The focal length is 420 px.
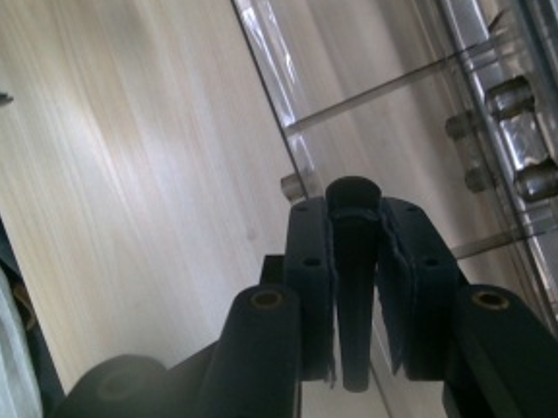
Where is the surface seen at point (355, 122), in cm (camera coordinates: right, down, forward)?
(3.9, -4.3, 20.9)

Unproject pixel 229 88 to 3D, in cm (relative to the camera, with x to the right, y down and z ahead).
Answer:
(-2.6, -6.5, 22.7)

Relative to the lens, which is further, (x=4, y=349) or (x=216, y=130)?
(x=4, y=349)

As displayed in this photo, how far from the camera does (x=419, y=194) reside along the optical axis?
0.204m

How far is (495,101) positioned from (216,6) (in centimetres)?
16.4

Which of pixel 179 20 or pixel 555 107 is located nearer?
pixel 555 107

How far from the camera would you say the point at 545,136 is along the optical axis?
0.109 metres

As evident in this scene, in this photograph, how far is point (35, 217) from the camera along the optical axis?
0.875ft

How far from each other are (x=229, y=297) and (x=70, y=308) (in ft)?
0.338

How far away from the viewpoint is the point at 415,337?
0.076 metres

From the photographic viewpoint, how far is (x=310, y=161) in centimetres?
21.8

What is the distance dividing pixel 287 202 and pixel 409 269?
0.150 metres

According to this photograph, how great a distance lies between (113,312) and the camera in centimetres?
25.9

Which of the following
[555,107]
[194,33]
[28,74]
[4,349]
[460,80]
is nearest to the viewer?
[555,107]

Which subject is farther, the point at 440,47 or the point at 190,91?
the point at 190,91

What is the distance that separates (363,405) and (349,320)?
0.139m

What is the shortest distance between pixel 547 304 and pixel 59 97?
0.286m

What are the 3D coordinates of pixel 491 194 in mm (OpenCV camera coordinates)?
(102, -7, 193)

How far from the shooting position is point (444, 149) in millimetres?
198

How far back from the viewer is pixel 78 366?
26.9cm

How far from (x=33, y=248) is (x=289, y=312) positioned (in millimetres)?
251

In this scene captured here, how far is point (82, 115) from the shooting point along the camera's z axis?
252 millimetres

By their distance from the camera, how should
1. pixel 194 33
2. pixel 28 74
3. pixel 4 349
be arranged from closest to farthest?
pixel 194 33 → pixel 28 74 → pixel 4 349
